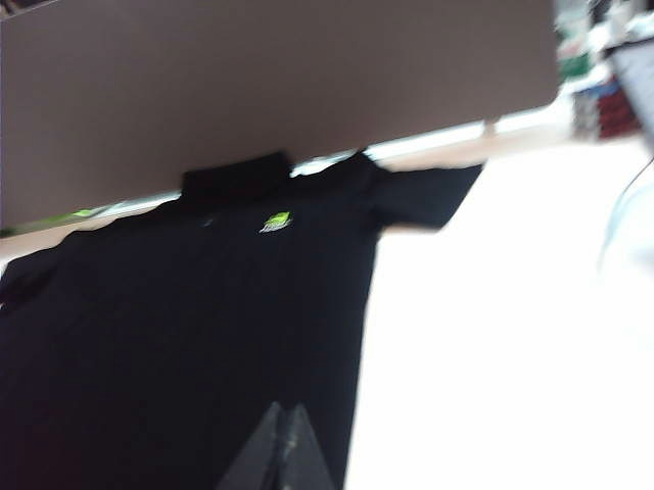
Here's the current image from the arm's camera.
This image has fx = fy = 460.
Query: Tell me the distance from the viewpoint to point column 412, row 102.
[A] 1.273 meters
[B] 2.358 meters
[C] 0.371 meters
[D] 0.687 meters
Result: D
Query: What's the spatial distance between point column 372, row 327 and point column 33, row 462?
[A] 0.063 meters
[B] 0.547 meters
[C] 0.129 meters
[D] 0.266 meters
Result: D
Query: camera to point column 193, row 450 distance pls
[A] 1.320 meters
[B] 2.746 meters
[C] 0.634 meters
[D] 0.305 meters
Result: D
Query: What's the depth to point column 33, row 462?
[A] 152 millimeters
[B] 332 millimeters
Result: B
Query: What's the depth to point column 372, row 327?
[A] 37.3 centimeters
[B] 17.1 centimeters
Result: A
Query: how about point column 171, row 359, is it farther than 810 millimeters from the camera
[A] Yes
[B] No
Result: B
